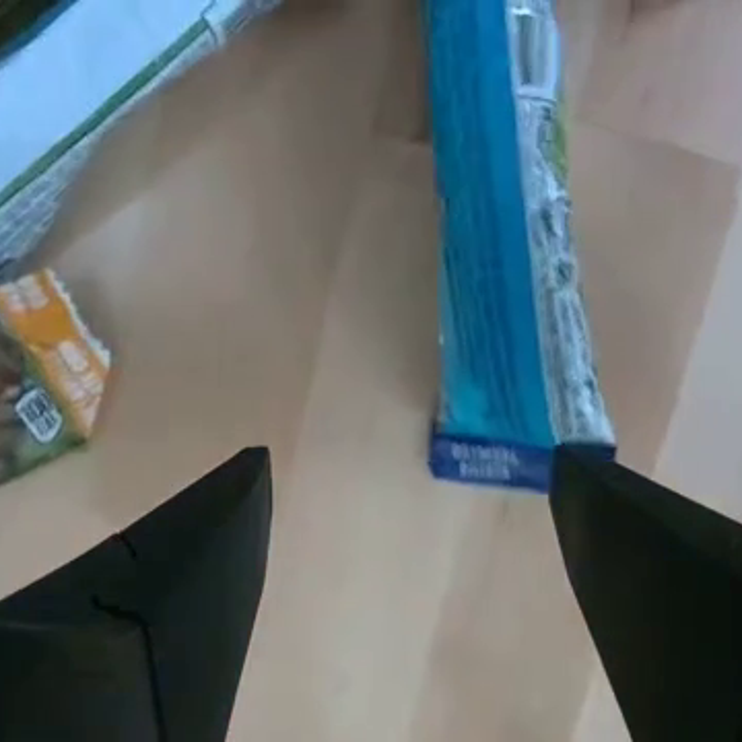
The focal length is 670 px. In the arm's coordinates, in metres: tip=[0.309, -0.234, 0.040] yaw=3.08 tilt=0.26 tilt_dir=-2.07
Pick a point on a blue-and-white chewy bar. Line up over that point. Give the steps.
Blue-and-white chewy bar: pixel (520, 390)
Going straight down, the gripper lands at: (386, 421)
Gap right in the picture ~ 0.024 m
Gap up in the picture ~ 0.011 m
Picture right, in the arm's axes = (cos(yaw), sin(yaw)) = (cos(3.08), sin(3.08)) = (-0.998, 0.062)
Picture up, in the arm's axes = (-sin(yaw), cos(yaw)) = (-0.062, -0.998)
Move = gap right * picture right + gap up * picture up = 0.024 * (-0.998, 0.062) + 0.011 * (-0.062, -0.998) = (-0.025, -0.009) m
New position = tip + move = (0.309, -0.234) + (-0.025, -0.009) = (0.284, -0.243) m
Length of the move = sqrt((-0.025)**2 + (-0.009)**2) = 0.027 m
Already lined up (within 0.02 m)? 0.027 >= 0.02, so no
